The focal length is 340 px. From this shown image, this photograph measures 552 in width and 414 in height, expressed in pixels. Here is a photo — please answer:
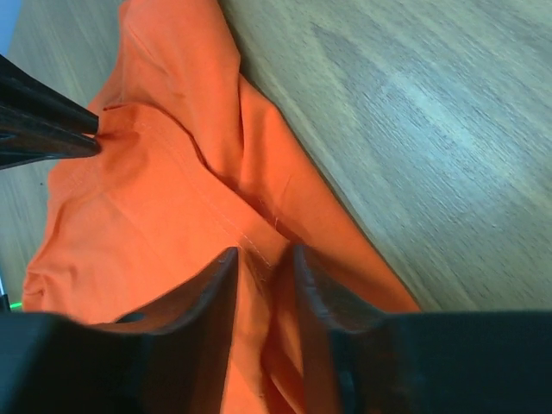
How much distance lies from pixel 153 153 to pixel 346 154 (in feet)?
0.392

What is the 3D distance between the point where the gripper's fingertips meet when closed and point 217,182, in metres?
0.040

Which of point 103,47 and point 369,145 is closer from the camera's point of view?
point 369,145

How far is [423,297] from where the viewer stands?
0.397 ft

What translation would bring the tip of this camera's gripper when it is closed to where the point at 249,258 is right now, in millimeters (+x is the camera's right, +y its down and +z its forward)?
(-7, 2, 2)

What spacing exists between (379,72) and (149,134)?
5.34 inches

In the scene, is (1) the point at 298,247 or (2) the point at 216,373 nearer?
(2) the point at 216,373

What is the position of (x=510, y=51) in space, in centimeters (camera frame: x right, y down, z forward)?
(7.2, -4.9, 10.5)

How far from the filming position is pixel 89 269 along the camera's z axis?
10.90 inches

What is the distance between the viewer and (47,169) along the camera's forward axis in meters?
0.336

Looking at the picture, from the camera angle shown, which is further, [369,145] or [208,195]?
[208,195]

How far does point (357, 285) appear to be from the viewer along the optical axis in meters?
0.132

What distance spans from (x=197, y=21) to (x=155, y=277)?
0.152m

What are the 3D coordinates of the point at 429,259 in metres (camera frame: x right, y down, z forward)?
(0.053, 0.017, 0.120)

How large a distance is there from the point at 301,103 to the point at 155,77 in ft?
0.298

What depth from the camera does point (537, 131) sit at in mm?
101

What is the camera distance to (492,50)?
0.353 ft

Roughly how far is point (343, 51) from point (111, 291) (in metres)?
0.230

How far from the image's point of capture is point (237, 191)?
15.8 cm

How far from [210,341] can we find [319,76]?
115 millimetres

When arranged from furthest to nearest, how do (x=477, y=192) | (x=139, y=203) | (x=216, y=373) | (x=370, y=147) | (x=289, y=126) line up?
(x=139, y=203) → (x=289, y=126) → (x=370, y=147) → (x=477, y=192) → (x=216, y=373)

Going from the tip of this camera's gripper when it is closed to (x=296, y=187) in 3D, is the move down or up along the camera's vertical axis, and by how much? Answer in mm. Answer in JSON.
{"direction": "up", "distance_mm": 29}

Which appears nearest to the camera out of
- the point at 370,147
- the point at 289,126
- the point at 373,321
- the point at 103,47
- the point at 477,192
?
the point at 373,321

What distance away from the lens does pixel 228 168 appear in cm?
15.8

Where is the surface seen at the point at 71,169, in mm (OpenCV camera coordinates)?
(-168, -33, 275)

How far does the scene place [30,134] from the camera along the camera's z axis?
0.547 ft

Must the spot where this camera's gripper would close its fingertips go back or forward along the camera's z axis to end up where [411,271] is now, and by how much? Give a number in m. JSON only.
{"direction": "back", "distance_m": 0.026}
